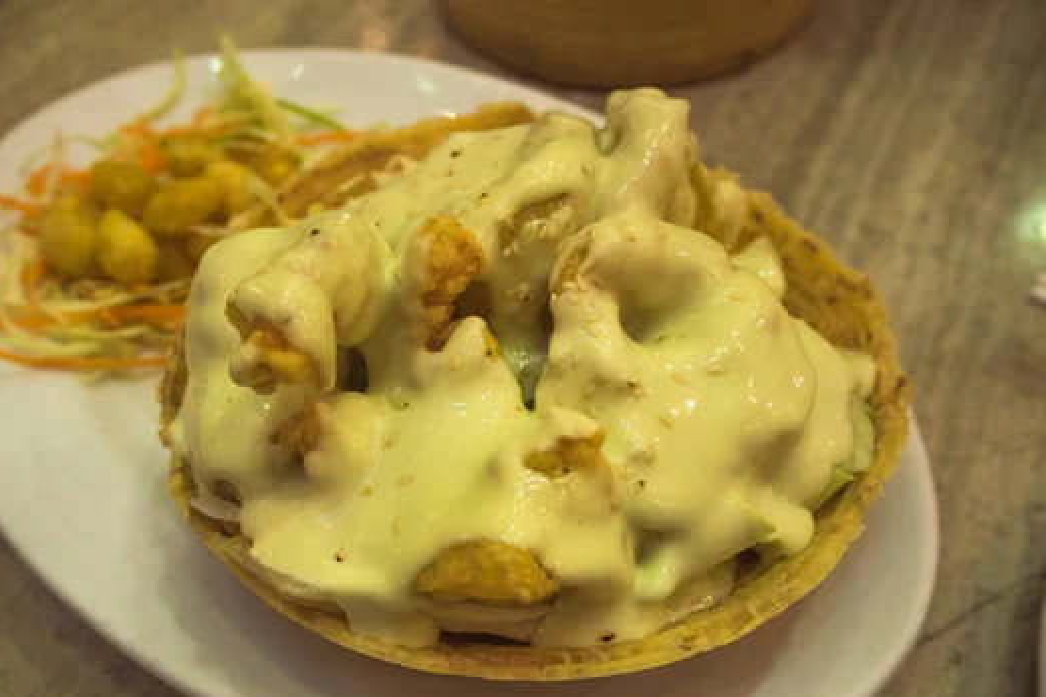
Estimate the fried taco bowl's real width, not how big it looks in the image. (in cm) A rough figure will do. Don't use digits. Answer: eighteen centimetres
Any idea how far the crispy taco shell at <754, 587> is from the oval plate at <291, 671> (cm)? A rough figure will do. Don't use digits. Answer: twelve centimetres
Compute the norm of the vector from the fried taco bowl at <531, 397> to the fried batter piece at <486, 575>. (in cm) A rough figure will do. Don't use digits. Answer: six centimetres
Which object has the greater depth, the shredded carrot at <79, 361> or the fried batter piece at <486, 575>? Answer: the shredded carrot
